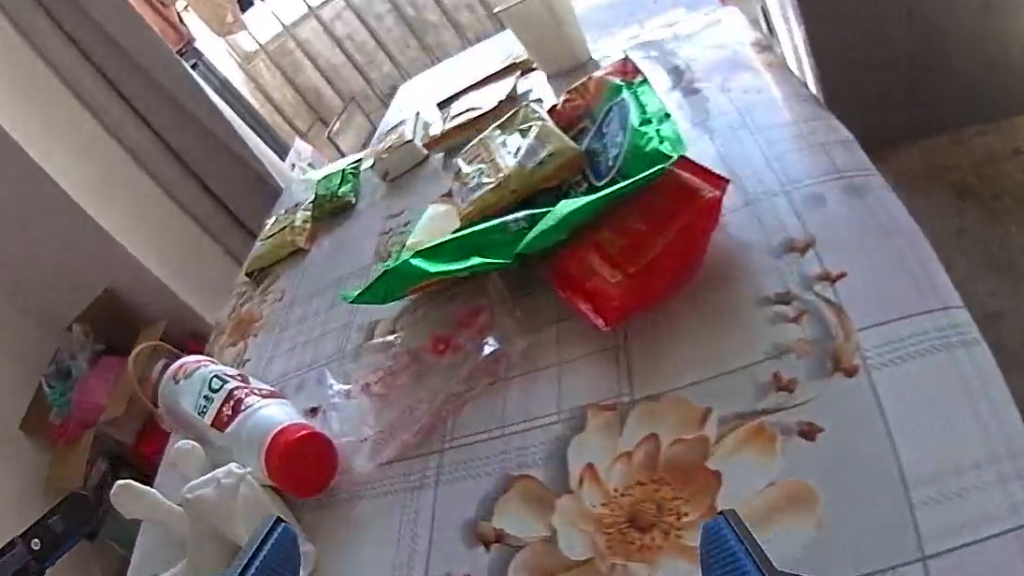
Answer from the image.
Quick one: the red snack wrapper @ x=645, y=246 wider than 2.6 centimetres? Yes.
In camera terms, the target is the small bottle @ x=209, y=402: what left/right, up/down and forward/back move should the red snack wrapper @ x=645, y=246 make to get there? Left 24.7 centimetres, down 7.5 centimetres and forward 8.2 centimetres.
